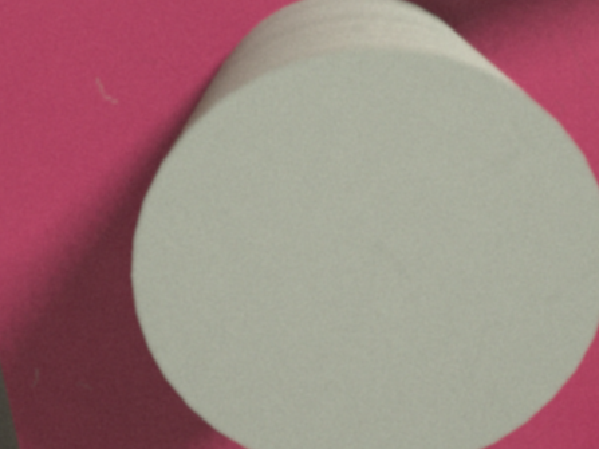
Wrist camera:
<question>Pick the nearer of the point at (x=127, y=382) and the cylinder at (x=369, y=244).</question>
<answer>cylinder at (x=369, y=244)</answer>
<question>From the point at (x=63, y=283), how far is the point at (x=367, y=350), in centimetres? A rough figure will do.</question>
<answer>8</answer>
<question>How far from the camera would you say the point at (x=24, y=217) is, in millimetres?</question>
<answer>137</answer>
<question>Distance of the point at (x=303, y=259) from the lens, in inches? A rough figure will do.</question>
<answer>3</answer>
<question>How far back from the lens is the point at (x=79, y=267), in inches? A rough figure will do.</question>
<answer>6</answer>
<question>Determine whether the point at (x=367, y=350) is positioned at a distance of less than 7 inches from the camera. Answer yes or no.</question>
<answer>yes</answer>
